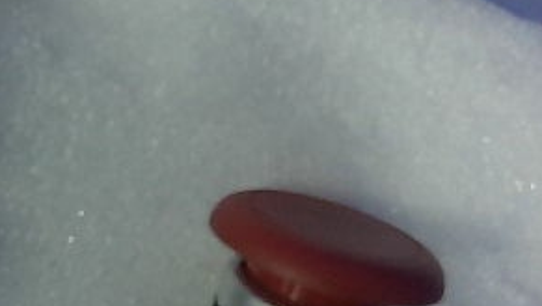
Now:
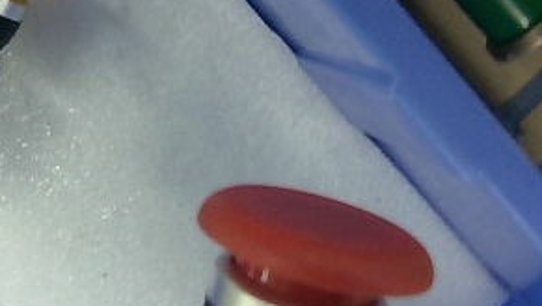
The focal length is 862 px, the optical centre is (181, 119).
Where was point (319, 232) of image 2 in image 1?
moved
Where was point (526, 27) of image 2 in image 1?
out of view
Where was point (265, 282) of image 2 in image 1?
moved
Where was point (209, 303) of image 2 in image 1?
moved
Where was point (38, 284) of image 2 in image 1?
out of view
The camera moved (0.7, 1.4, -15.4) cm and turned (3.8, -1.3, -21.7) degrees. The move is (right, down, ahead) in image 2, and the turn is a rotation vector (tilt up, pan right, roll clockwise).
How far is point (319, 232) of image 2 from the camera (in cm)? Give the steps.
Match in image 1: it moved, so can't triangulate
Depth ≈ 14.8 cm
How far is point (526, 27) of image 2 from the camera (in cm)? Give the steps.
Match in image 1: out of view, so can't triangulate
Depth ≈ 26.7 cm
